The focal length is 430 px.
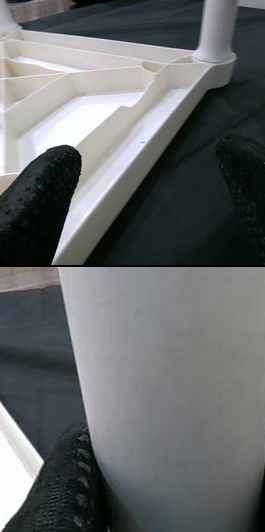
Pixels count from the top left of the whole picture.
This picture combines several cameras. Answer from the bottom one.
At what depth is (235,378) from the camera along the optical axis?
0.209ft

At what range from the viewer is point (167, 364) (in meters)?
0.06

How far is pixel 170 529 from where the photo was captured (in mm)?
74

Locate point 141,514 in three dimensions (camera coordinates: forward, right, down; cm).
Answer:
(7.5, 0.2, 2.0)

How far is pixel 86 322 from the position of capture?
0.215 feet

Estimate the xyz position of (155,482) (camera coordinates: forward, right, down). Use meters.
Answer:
(0.070, 0.004, 0.014)

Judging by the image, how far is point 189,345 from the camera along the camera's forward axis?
61 mm

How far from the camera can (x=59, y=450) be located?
0.08 meters

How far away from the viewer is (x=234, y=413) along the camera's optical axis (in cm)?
6.6

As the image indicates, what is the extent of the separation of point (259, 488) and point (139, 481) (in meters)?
0.02

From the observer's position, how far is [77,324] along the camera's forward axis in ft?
0.22

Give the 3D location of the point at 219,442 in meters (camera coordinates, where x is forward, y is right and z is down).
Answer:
(0.067, 0.014, 0.007)

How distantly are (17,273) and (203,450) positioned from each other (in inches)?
46.17

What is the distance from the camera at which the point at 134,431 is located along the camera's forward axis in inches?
2.66
